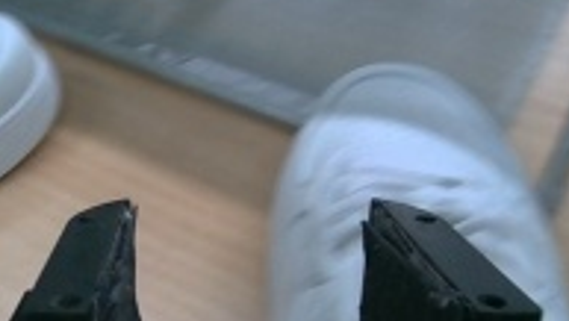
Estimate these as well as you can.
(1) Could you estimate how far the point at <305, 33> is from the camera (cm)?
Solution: It's 39.0 cm away.
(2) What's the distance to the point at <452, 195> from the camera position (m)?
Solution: The point at <452, 195> sits about 0.217 m away.
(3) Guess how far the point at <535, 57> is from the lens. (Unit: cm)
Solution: Approximately 37.9 cm.
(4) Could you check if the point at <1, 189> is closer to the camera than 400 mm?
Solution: Yes
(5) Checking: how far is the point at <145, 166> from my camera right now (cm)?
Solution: Depth: 31.5 cm.
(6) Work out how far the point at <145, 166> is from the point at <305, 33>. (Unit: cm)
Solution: They're about 13.4 cm apart.
